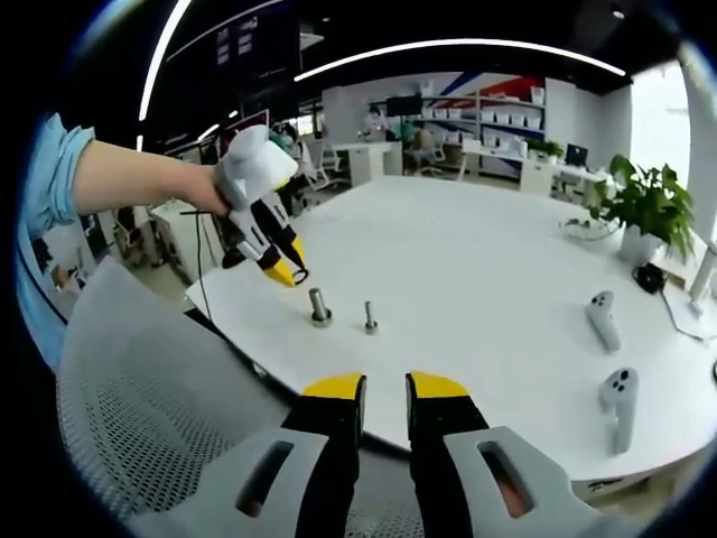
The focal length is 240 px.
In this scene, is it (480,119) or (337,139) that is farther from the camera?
(337,139)

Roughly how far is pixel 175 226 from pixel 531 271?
7.033 feet

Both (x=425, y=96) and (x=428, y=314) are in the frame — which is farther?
(x=425, y=96)

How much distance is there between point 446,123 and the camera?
430.8cm

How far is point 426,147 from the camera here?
4.09m

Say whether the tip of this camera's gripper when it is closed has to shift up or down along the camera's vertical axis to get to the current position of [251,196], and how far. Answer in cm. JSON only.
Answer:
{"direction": "up", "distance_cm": 13.2}

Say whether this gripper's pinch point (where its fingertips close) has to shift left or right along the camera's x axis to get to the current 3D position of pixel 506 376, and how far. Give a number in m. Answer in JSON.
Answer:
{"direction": "right", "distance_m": 0.173}

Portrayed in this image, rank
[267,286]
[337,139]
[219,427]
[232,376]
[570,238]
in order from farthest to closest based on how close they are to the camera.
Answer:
[337,139]
[570,238]
[267,286]
[232,376]
[219,427]

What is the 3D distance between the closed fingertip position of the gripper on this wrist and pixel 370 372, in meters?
0.20

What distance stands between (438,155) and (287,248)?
482.6 cm

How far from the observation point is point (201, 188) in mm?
204

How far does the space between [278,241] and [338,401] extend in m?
0.28

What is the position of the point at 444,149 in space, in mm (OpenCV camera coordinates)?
(1441, -2498, 4309)

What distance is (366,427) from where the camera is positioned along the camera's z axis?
0.24m

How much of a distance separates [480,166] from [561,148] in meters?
2.34

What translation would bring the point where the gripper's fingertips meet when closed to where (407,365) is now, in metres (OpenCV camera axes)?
(0.035, 0.077, 0.184)

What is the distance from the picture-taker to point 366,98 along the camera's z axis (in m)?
4.81

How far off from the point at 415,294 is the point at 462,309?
0.304ft

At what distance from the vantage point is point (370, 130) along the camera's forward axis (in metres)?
4.49

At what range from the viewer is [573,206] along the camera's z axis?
81.3cm

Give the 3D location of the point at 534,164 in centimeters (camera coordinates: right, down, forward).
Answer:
(182.4, -121.2, 205.3)

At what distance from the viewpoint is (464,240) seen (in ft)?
1.94

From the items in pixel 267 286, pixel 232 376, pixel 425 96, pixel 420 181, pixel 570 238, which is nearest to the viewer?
pixel 232 376

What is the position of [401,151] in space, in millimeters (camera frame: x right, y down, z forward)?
(467, -2028, 3686)

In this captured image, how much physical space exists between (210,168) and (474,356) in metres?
0.43

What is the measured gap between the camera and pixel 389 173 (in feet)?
12.73

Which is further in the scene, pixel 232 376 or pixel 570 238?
pixel 570 238
